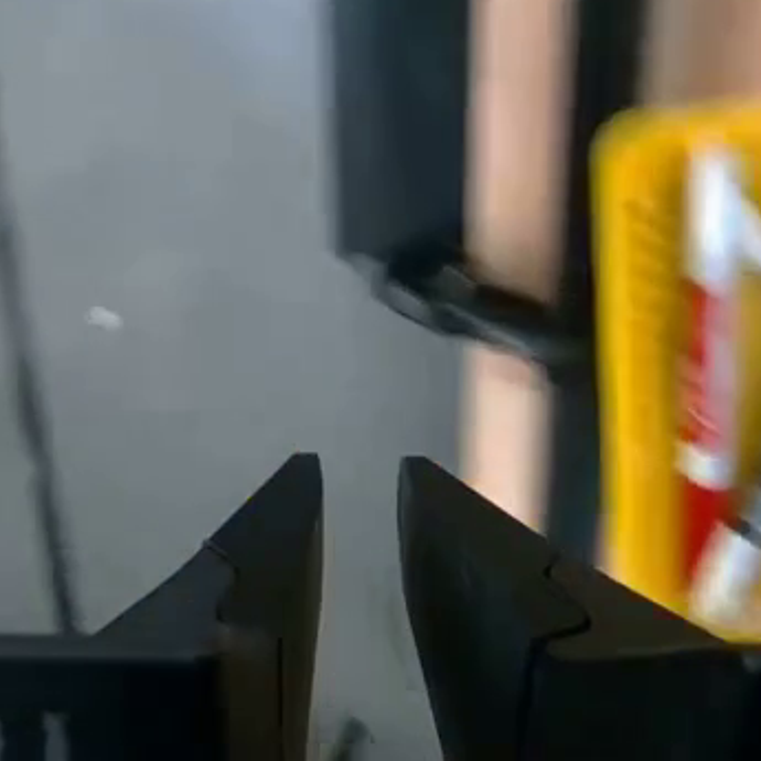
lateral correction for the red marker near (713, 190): right
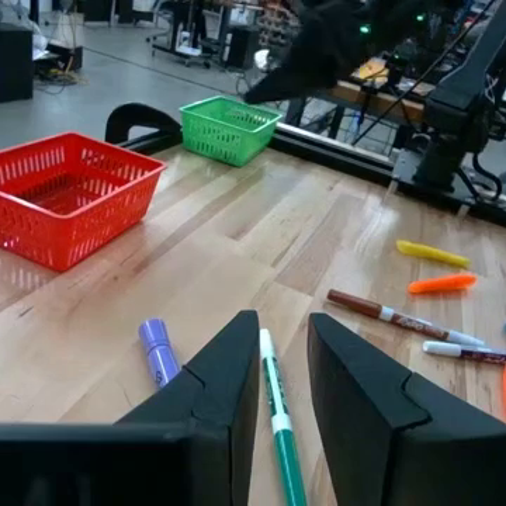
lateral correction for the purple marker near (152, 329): left
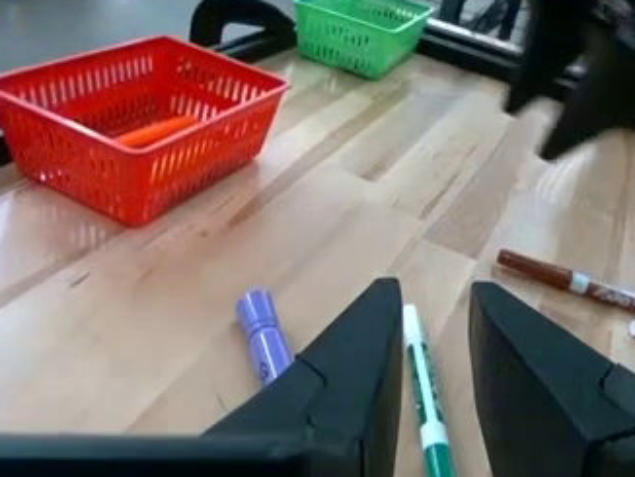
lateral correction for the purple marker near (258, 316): left
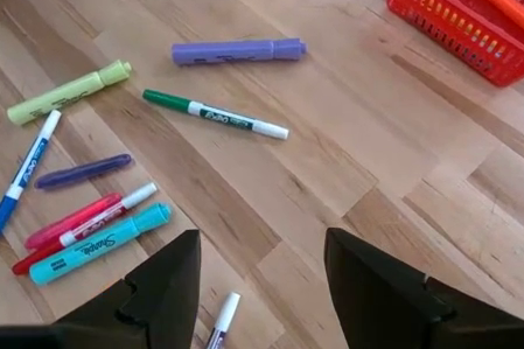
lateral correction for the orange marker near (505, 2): right
